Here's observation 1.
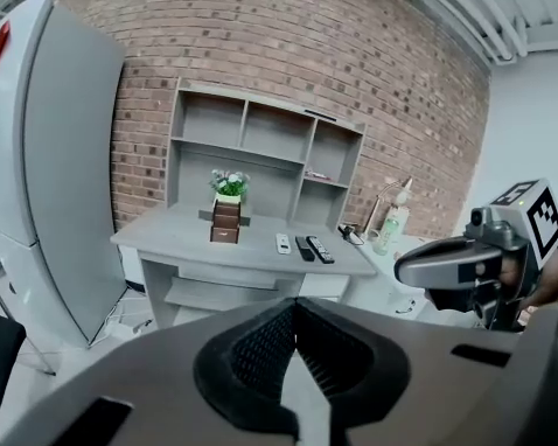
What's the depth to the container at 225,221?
From where the picture was taken, the container at 225,221 is about 66.7 cm away.
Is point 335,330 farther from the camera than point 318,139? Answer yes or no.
no
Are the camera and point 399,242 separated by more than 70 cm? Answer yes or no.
yes
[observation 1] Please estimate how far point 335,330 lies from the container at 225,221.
A straight line from point 335,330 to the container at 225,221 would be 64.4 cm long.
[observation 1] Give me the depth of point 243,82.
Measured from the camera, point 243,82 is 71.6 cm away.
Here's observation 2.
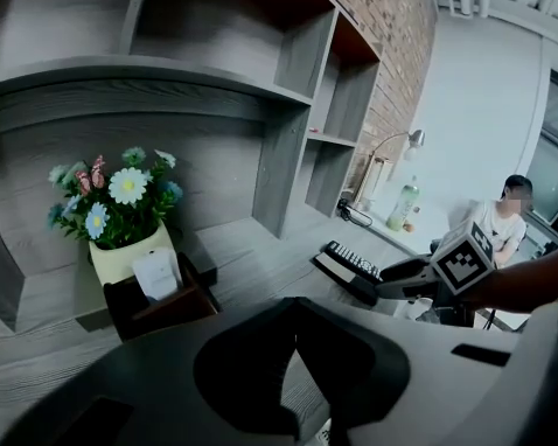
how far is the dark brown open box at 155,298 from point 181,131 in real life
Point 181,131 and the dark brown open box at 155,298 sit about 29.2 cm from each other.
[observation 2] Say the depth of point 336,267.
From the lens, point 336,267 is about 39.4 cm away.
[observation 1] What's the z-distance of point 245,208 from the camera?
From the lens, point 245,208 is about 89.9 cm away.
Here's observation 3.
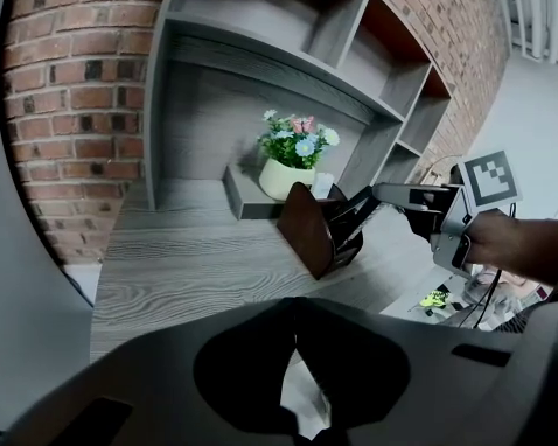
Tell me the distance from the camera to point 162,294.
The distance between the lens and point 162,294 is 21.6 cm.
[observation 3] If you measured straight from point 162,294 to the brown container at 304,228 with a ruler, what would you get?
The Euclidean distance from point 162,294 to the brown container at 304,228 measures 25.1 cm.
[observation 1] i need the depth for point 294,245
The depth of point 294,245 is 74.8 cm.
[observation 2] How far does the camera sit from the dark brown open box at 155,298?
The camera sees the dark brown open box at 155,298 at a depth of 17.9 cm.
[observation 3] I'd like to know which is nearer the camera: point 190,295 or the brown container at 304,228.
In the comparison between point 190,295 and the brown container at 304,228, the closer to the camera is point 190,295.
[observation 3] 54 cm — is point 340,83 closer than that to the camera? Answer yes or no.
yes
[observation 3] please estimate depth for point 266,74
In camera coordinates, point 266,74 has a depth of 32.3 cm.
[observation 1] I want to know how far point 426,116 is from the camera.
The estimated depth of point 426,116 from the camera is 83.5 cm.
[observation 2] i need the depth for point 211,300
Measured from the camera, point 211,300 is 17.9 cm away.
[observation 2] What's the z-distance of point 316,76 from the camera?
The scene depth at point 316,76 is 27.0 cm.
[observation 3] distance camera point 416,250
Looking through the camera, point 416,250 is about 50.8 cm away.
